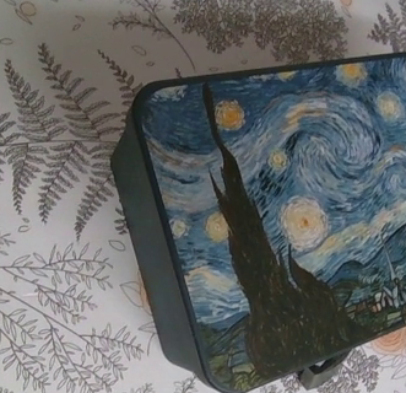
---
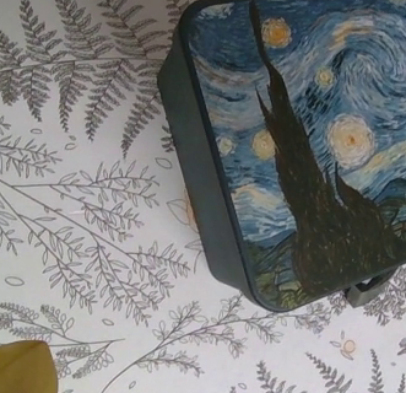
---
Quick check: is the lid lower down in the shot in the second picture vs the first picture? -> No.
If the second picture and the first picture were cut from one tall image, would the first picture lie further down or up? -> Up.
